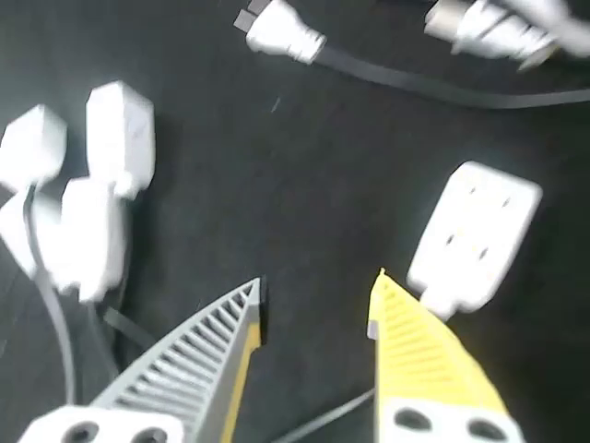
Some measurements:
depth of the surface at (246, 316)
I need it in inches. 4.3 inches
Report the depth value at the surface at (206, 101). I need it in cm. 23.6 centimetres
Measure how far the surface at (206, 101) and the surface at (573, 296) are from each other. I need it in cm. 19.5 centimetres
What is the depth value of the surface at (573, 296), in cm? 15.6 centimetres
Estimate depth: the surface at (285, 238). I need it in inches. 7.8 inches
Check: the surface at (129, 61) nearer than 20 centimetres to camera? nope
